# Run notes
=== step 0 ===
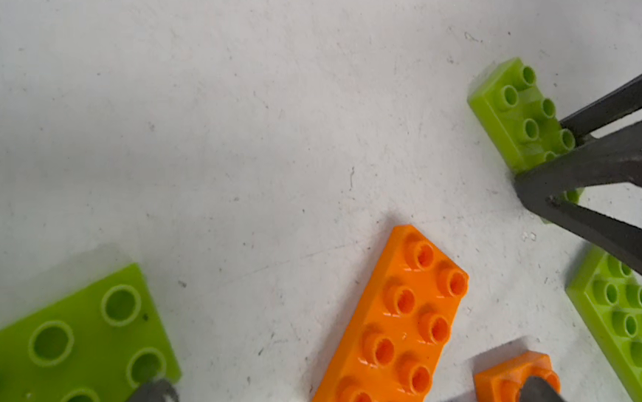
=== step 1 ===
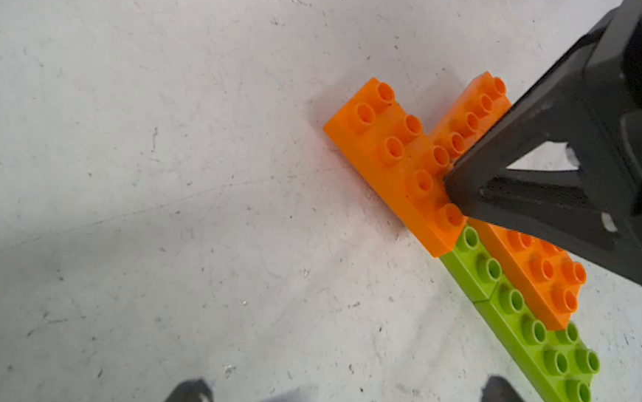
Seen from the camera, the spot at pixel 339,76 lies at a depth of 0.21 meters.
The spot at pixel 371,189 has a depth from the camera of 0.20 meters.
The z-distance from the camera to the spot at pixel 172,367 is 0.15 meters.
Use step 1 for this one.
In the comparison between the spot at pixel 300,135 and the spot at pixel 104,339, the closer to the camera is the spot at pixel 104,339.
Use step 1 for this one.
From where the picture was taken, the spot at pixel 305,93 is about 0.19 meters away.
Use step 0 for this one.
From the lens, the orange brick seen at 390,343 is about 0.16 meters away.
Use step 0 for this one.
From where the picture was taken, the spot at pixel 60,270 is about 0.13 meters away.
